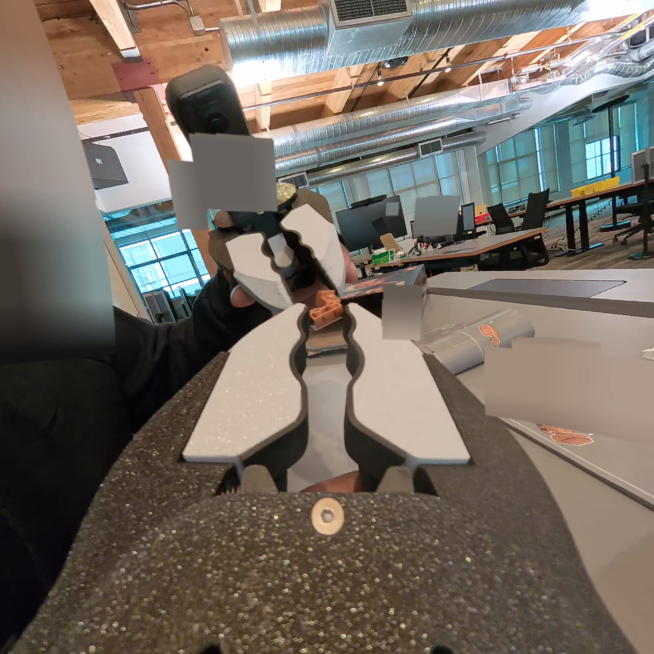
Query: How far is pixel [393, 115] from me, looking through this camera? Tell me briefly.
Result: From the lens, pixel [393, 115] is about 448 cm away.
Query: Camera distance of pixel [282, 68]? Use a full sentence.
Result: The distance between the camera and pixel [282, 68] comes out to 233 cm.
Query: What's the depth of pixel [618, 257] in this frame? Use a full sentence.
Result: In this image, the depth of pixel [618, 257] is roughly 316 cm.
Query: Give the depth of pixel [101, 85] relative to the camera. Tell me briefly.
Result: Pixel [101, 85] lies at roughly 240 cm from the camera.
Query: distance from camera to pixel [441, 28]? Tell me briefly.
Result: Pixel [441, 28] appears at a camera distance of 246 cm.
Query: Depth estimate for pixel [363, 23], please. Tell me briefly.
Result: The depth of pixel [363, 23] is 212 cm.
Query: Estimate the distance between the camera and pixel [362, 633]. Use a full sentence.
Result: In this image, the depth of pixel [362, 633] is roughly 4 cm.
